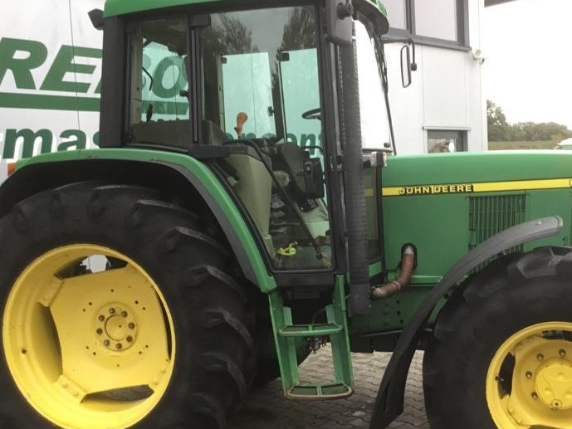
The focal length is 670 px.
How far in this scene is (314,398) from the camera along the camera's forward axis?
3.19 m

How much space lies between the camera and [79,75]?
536cm

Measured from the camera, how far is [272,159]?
336 centimetres

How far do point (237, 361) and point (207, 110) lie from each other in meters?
1.26

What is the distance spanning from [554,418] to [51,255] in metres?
2.55

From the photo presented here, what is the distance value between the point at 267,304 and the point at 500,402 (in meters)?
1.28

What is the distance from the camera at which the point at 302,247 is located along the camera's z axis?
3.38m

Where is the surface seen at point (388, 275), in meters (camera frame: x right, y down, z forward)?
(0.56, 0.33, 3.60)

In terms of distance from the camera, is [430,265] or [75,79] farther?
[75,79]

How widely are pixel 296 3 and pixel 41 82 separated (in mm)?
2670

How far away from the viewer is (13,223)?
3442mm

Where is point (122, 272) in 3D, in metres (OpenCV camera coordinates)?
(-0.88, 0.31, 3.65)

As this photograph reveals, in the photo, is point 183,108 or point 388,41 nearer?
point 183,108

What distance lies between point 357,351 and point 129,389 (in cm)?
170

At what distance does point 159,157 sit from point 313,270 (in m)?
0.94

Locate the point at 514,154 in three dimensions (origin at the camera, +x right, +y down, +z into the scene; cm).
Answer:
(120, -31, 344)

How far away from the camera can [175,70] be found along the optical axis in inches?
138

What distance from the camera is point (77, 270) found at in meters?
3.85

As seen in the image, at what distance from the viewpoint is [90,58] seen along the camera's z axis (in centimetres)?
541

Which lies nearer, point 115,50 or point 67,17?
point 115,50

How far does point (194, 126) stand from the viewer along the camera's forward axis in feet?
11.2
